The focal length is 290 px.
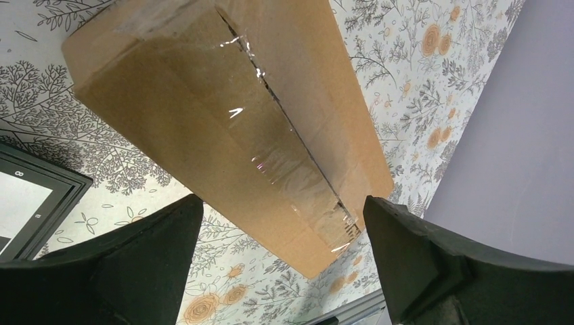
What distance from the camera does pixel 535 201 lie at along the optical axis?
19.69 inches

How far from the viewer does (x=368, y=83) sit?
33.9 cm

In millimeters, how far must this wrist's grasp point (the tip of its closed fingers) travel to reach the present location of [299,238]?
29

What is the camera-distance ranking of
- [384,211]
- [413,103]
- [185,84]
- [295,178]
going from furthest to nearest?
1. [413,103]
2. [295,178]
3. [384,211]
4. [185,84]

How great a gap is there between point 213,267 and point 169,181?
0.392 ft

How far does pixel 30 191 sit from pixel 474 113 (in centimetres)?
66.8

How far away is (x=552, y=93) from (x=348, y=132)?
54.3 cm

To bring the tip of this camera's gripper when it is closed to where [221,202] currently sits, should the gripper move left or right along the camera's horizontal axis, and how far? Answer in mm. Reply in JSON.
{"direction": "left", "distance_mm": 27}

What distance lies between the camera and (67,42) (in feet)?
0.503

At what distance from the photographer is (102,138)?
0.196 metres

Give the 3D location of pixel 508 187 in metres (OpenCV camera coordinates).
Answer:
(0.404, 0.041, 0.529)

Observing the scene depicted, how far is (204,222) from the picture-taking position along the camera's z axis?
0.277m

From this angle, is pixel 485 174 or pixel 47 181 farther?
pixel 485 174

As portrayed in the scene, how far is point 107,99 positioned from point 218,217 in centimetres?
21.1

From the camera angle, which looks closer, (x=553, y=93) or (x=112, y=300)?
(x=112, y=300)

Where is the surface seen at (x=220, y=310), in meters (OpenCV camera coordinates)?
(-0.081, 0.172, 0.344)

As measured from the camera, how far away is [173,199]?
24.8 cm

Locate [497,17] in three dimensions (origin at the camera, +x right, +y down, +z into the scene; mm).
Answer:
(337, -240, 465)

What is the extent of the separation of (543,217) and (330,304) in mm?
396

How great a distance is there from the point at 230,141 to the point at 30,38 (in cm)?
13.7

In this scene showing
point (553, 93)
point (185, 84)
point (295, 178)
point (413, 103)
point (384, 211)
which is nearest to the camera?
point (185, 84)

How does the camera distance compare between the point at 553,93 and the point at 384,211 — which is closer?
the point at 384,211

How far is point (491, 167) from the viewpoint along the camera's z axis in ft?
1.801

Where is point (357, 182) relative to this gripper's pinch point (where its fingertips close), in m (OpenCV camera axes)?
(0.044, -0.009, 0.027)

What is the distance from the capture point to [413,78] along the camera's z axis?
1.282 feet

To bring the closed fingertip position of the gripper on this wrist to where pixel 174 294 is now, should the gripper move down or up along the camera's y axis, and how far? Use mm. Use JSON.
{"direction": "down", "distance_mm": 32}

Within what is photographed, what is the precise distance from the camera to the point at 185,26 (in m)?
0.086
